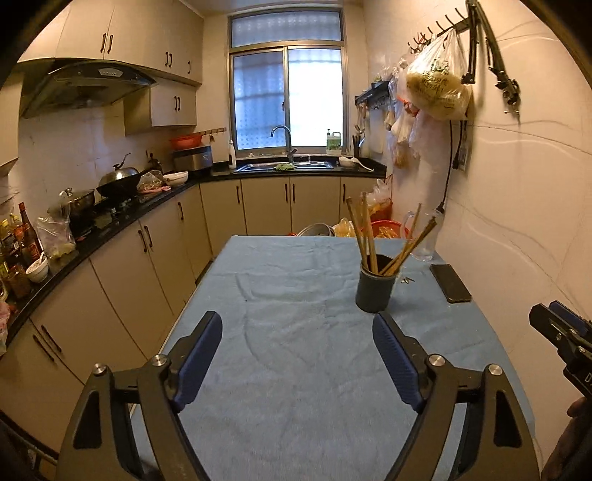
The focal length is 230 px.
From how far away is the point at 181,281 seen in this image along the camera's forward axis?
143.8 centimetres

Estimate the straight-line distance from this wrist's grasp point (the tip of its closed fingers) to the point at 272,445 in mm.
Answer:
239

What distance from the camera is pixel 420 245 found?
0.610m

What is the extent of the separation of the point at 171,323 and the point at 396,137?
1.717m

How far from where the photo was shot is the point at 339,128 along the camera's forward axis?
1931 millimetres

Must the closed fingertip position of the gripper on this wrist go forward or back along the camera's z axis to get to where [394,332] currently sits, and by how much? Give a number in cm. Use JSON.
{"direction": "back", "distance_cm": 3.4}

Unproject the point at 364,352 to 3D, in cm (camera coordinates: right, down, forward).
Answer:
(12.1, 17.3, 36.4)

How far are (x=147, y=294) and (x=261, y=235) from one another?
39.94 inches

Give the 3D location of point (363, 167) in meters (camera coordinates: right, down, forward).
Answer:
(0.510, -0.662, 1.590)

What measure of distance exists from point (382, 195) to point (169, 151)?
6.378 feet

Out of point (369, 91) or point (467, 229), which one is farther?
point (369, 91)

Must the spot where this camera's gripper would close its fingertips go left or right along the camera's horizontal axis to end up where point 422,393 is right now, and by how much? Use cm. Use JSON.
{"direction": "right", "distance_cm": 4.7}

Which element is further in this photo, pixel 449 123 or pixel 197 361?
pixel 449 123

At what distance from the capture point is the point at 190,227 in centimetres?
154.3

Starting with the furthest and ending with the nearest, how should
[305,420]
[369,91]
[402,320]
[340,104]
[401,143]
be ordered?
[340,104], [369,91], [401,143], [402,320], [305,420]

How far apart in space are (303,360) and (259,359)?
7.6 cm

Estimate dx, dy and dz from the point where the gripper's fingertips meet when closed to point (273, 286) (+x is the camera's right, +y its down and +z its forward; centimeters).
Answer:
(-5.2, 4.2, 40.3)

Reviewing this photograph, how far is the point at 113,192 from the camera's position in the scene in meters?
0.989

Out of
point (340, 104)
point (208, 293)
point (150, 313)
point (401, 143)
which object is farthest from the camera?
point (340, 104)

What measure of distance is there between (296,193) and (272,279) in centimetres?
118.8

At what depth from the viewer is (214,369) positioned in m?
0.331

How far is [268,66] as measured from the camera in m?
1.665

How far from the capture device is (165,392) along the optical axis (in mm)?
59

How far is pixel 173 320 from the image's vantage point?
1.316 meters

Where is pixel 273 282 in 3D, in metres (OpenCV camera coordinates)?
(-0.055, 0.067, 0.550)

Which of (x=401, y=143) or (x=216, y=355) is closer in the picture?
(x=216, y=355)

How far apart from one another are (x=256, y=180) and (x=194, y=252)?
72.1 cm
